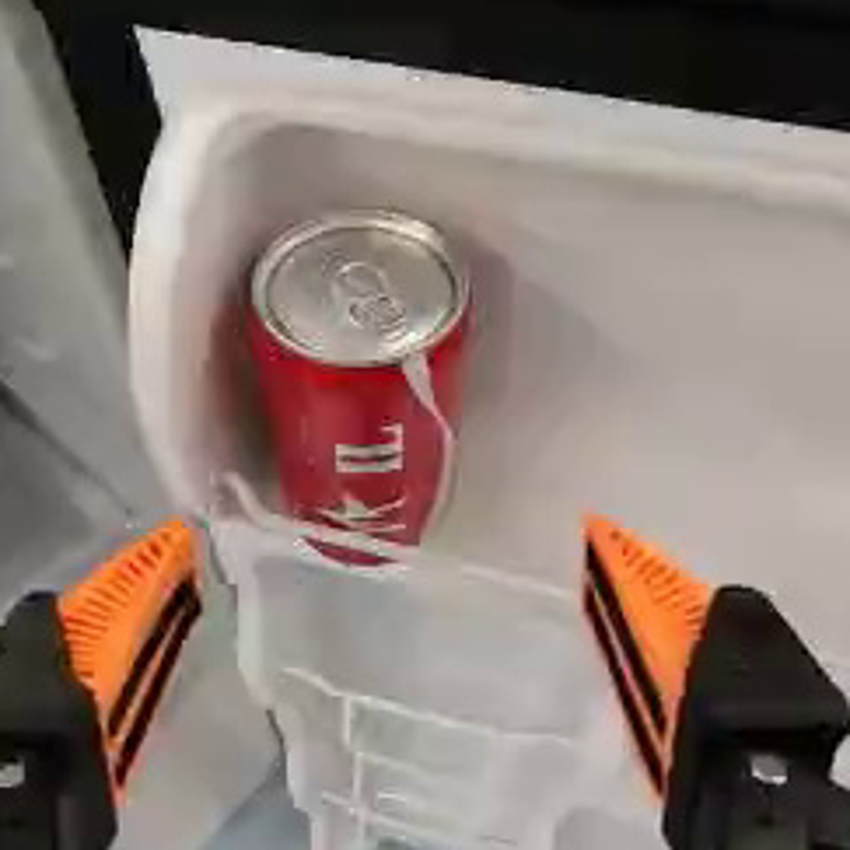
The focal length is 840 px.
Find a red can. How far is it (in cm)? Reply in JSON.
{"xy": [362, 393], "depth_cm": 20.1}
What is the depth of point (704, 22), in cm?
17.0
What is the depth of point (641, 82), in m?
0.182
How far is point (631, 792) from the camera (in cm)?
36.6
